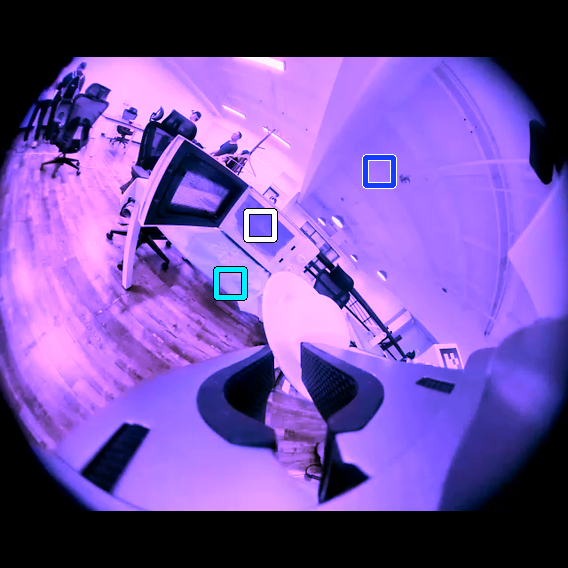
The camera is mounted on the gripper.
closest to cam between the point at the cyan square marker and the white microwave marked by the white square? point at the cyan square marker
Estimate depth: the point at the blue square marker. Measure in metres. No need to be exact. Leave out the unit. 1.9
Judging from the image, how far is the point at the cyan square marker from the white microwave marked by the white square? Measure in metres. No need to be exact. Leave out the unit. 0.3
